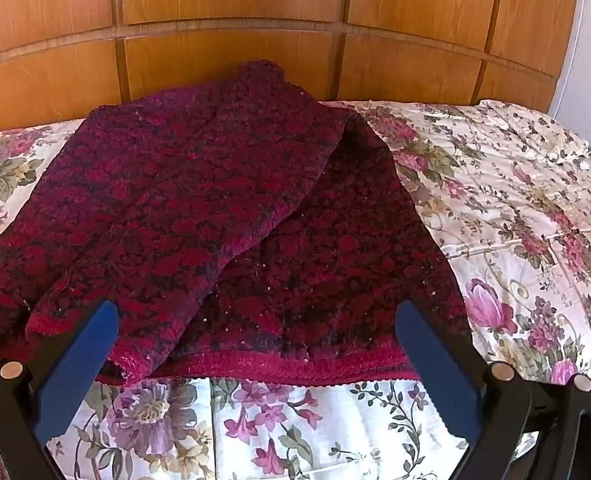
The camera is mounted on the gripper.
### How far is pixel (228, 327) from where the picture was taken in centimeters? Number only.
18.3

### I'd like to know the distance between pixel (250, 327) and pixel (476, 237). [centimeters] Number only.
28.3

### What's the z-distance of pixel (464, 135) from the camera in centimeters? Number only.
53.5

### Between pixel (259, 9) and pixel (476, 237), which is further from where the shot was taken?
pixel (259, 9)

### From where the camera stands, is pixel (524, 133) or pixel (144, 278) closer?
pixel (144, 278)

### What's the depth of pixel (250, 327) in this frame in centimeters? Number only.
18.7

